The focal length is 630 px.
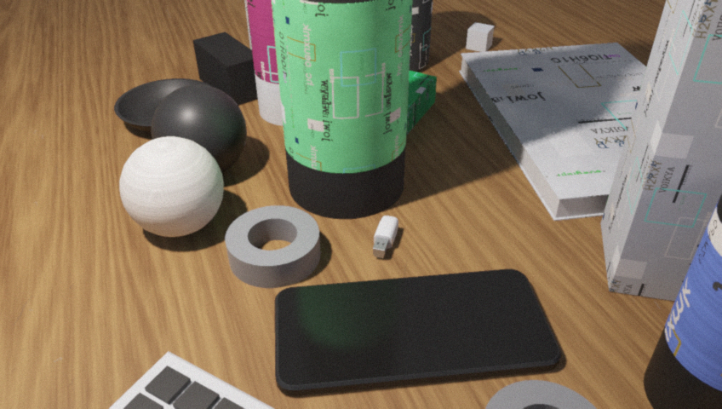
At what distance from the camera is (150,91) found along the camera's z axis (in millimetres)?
574

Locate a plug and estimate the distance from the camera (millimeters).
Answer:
[385, 235], 413 millimeters

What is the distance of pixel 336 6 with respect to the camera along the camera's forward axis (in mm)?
352

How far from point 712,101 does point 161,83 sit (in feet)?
1.49

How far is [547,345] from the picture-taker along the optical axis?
1.128 ft

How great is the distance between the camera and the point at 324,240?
427 mm

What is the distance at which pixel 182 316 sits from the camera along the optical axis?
37.3cm

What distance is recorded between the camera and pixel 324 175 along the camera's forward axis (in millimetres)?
425

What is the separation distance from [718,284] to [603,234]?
16.4cm

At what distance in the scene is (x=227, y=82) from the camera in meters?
0.56

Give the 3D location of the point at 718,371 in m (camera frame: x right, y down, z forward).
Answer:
(0.159, 0.074, 0.279)

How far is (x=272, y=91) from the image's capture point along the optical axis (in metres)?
0.53

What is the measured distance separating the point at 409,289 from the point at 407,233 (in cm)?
6.3

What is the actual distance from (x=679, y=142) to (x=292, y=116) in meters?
0.23

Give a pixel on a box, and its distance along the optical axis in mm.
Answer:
(226, 66), 552 mm

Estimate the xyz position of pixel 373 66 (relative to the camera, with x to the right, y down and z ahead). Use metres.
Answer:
(0.007, -0.084, 0.379)

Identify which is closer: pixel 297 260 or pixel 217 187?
pixel 297 260

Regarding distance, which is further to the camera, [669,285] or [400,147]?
[400,147]

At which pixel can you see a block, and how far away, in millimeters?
(479, 37), 664 millimeters

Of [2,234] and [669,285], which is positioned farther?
[2,234]
